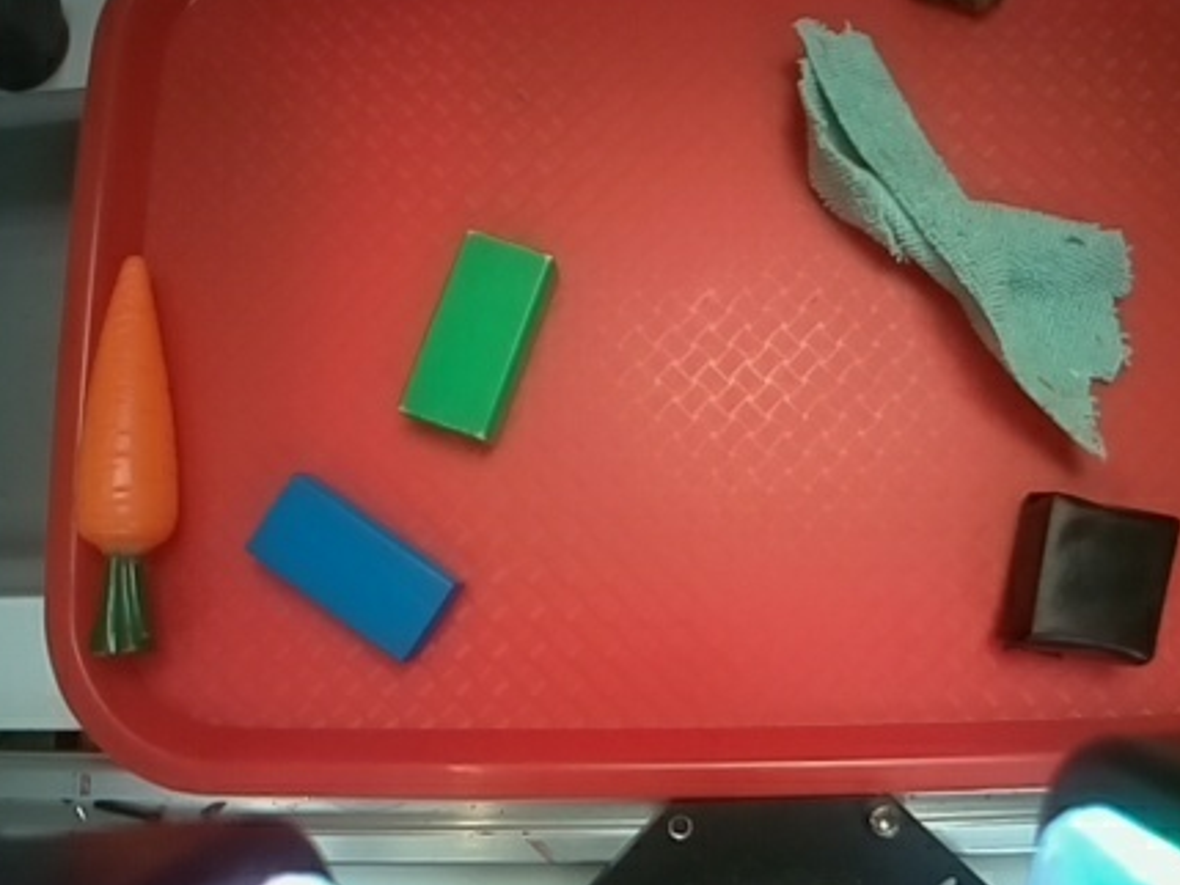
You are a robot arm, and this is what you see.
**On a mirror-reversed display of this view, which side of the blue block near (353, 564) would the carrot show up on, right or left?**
right

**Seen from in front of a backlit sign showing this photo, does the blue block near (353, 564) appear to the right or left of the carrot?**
right

